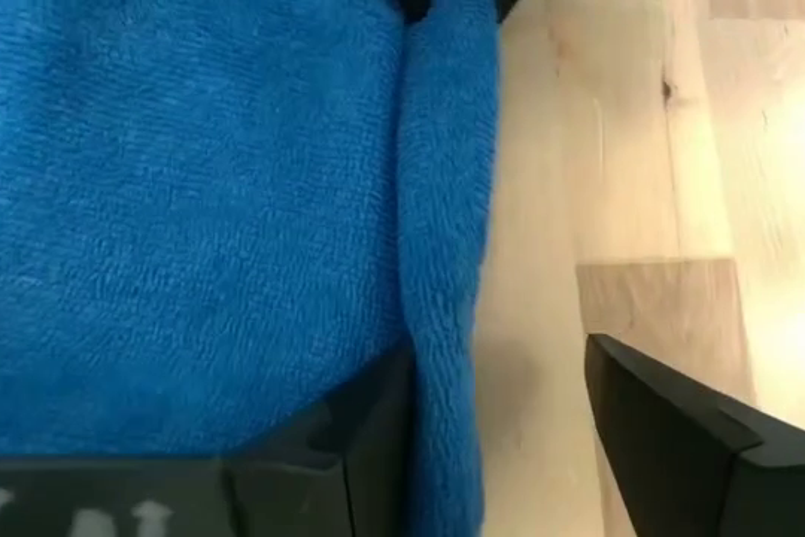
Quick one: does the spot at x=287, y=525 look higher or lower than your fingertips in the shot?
lower
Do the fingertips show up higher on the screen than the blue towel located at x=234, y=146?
no
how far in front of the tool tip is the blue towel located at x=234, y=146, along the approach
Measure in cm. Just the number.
2.2
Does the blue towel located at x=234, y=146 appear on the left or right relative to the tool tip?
left
